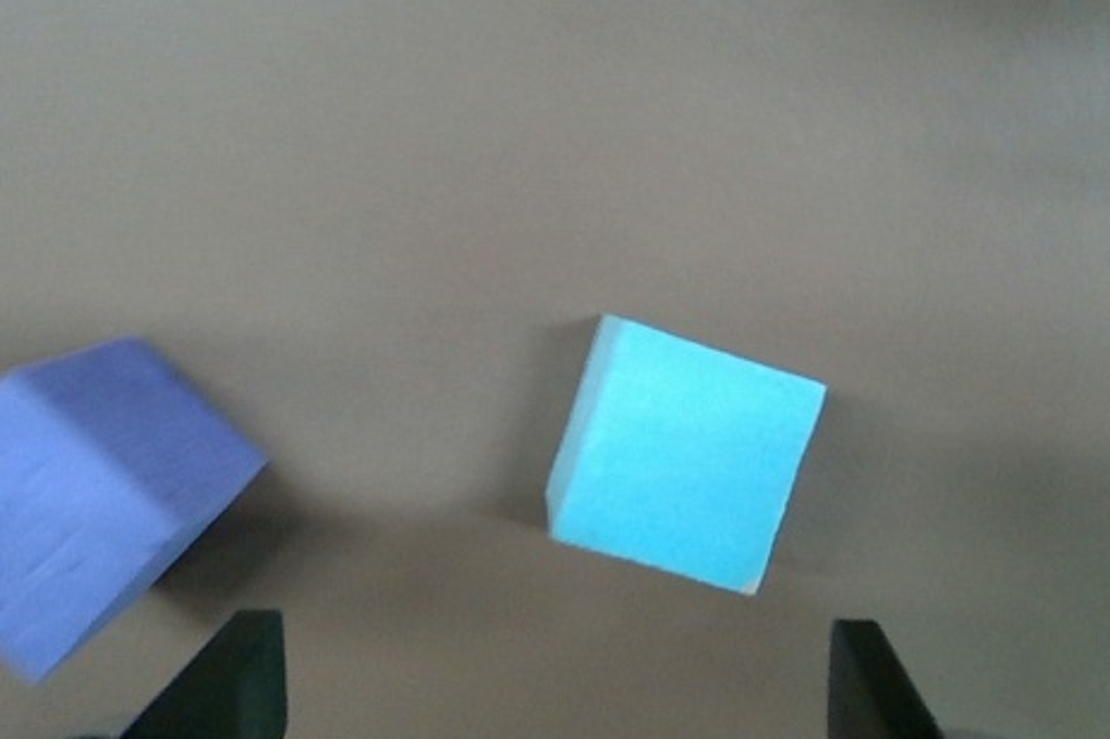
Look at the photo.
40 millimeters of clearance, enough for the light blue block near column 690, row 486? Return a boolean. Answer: false
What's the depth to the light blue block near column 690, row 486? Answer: About 241 millimeters.
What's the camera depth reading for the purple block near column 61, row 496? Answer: Depth: 236 millimeters.
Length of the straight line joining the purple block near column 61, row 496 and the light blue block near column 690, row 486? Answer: About 162 millimeters apart.
